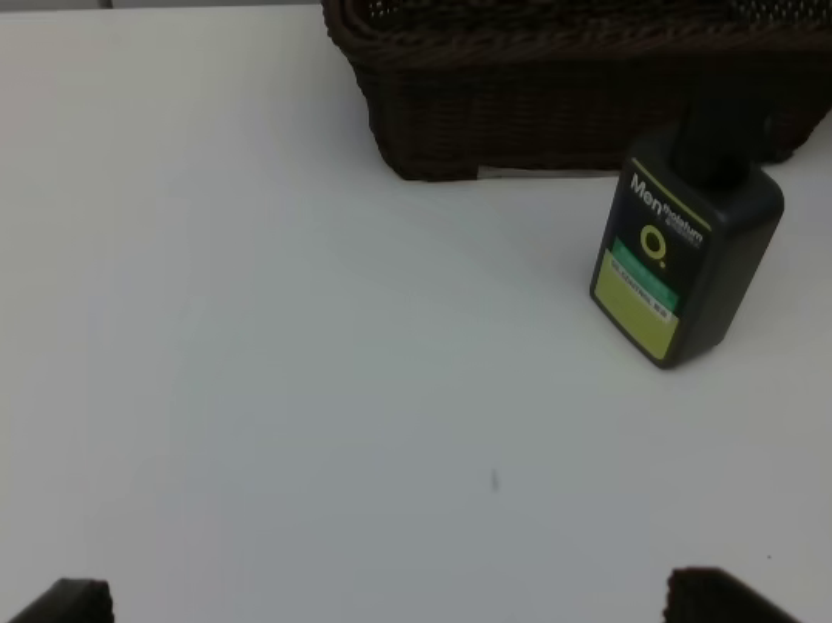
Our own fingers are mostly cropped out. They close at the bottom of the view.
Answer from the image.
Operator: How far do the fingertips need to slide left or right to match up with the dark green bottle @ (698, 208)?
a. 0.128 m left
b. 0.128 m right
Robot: b
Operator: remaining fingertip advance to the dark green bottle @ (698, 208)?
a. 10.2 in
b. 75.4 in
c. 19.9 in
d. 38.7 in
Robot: a
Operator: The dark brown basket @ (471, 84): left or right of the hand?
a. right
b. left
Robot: a
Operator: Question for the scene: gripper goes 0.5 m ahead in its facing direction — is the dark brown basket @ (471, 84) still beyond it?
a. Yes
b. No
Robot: b
